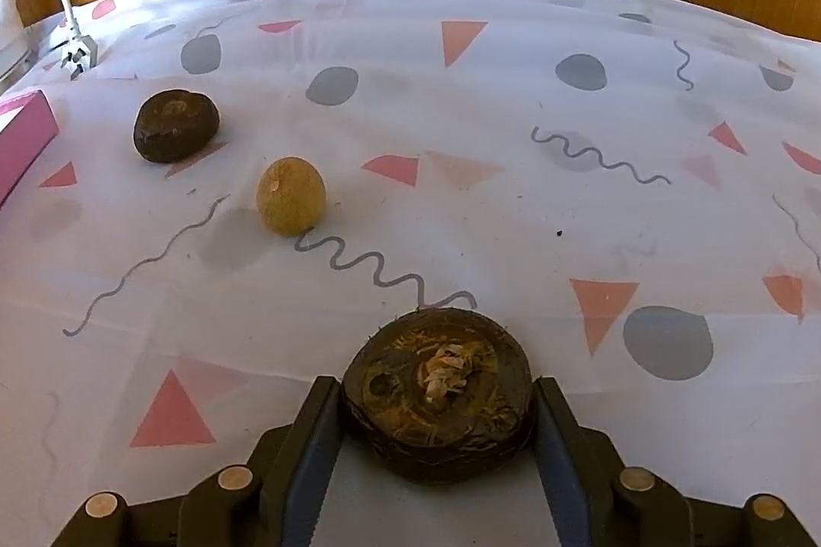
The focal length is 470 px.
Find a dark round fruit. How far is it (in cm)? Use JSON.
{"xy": [437, 390], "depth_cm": 9.8}
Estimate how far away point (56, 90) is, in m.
0.235
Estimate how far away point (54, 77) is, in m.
0.288
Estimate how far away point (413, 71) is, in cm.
24.0
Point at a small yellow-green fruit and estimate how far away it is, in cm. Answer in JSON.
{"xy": [290, 198], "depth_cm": 15.3}
